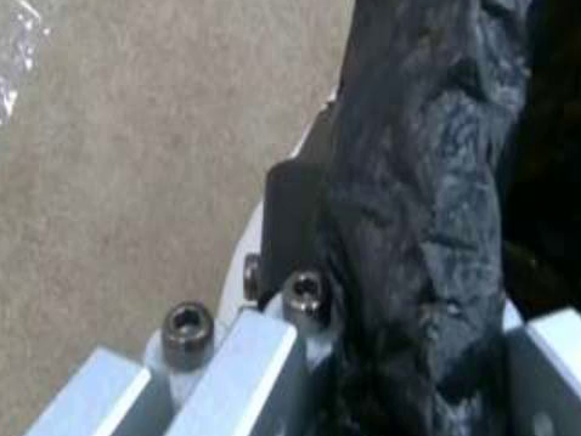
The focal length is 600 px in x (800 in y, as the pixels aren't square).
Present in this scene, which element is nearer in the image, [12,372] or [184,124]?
[12,372]

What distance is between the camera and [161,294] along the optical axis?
0.466m

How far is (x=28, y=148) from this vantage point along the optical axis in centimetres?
47.7

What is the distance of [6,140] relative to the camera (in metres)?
0.474

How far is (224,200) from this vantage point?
19.88 inches

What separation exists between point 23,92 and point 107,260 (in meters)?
0.134

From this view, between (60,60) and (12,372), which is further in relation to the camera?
(60,60)

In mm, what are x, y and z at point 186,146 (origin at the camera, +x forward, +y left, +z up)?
(511, 90, 47)

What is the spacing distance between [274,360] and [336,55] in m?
0.523

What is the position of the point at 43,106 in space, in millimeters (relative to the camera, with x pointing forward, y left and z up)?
(491, 206, 70)

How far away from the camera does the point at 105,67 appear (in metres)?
0.518

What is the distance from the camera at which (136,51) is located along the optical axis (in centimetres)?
53.0

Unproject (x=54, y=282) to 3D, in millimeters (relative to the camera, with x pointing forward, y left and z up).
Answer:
(448, 176, -35)

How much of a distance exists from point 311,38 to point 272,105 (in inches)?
3.08

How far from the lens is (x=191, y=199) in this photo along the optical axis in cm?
49.7

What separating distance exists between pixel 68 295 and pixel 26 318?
31 mm

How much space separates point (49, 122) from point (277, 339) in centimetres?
45.2

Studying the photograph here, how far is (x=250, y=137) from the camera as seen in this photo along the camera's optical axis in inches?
20.94

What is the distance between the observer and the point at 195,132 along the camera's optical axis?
0.518 metres
